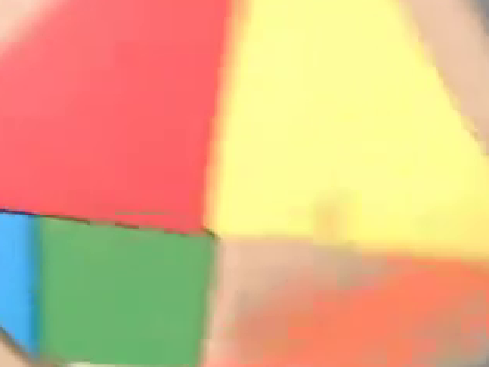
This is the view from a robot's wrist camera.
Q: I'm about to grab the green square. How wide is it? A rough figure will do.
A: Roughly 4 cm
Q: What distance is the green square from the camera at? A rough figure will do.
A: Roughly 16 cm
